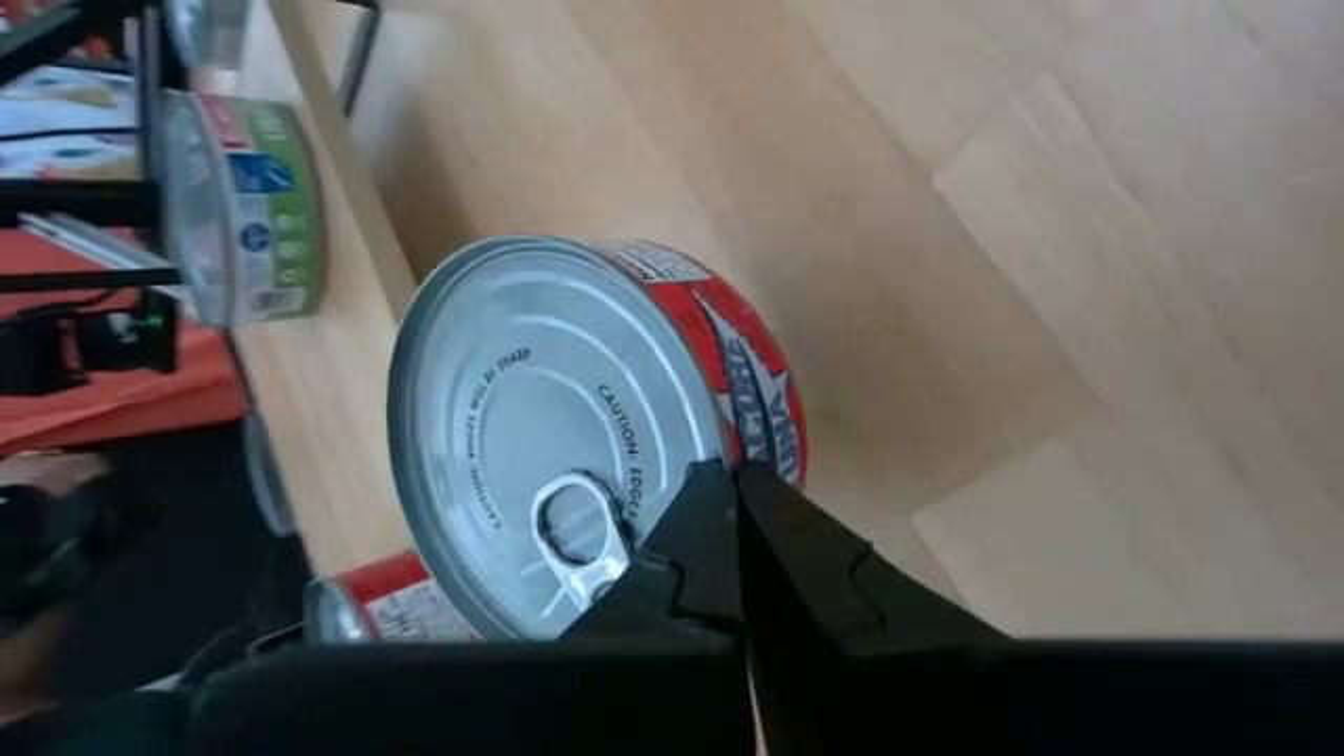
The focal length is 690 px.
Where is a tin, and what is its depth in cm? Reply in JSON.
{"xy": [244, 232], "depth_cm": 23.6}
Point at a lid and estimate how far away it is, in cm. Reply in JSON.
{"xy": [549, 389], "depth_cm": 12.8}
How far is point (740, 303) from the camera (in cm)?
13.2
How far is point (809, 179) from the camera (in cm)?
16.2
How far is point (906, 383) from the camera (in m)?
0.153
